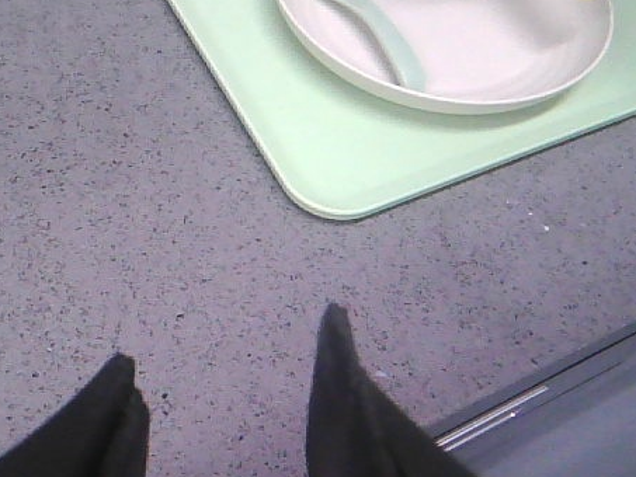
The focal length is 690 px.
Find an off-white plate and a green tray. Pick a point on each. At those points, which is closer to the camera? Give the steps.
Off-white plate: at (501, 37), depth: about 46.8 cm
Green tray: at (348, 155), depth: about 40.3 cm
Depths: 40.3 < 46.8
Closer: green tray
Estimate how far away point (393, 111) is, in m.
0.424
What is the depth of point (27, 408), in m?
0.312
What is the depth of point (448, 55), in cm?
45.4
